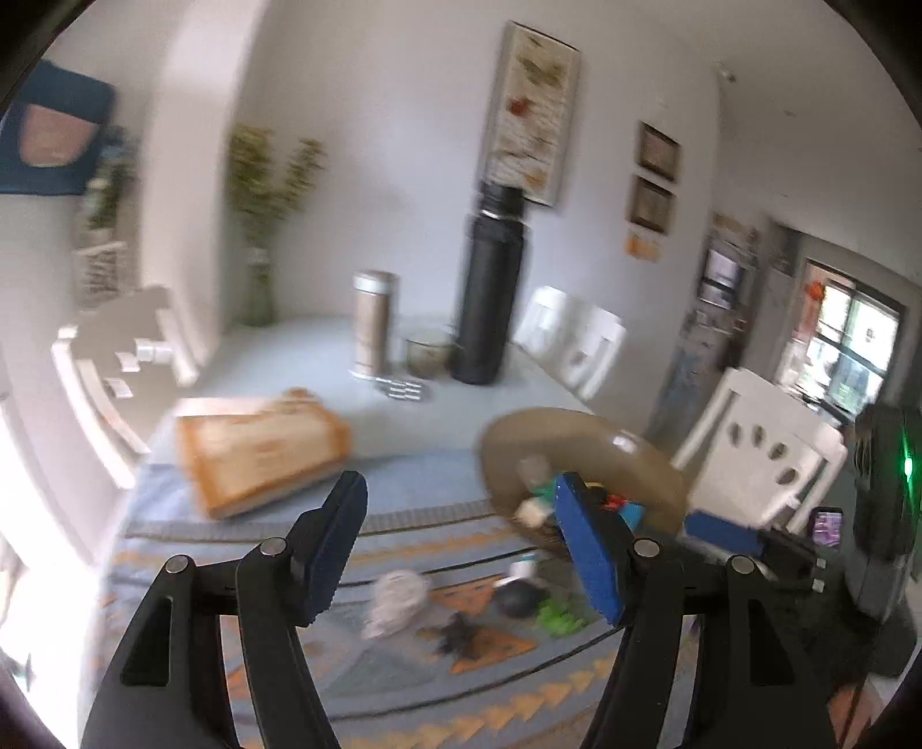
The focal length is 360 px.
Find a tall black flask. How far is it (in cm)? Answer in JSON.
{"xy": [490, 288], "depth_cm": 60.0}
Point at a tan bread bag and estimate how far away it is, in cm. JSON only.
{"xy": [260, 450], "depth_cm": 31.6}
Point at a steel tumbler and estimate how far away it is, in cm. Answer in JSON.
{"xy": [372, 323], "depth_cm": 60.5}
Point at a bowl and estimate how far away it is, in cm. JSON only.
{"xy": [640, 456], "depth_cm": 42.7}
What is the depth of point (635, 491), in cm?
41.3
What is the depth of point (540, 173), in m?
0.936
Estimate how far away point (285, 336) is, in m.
0.779
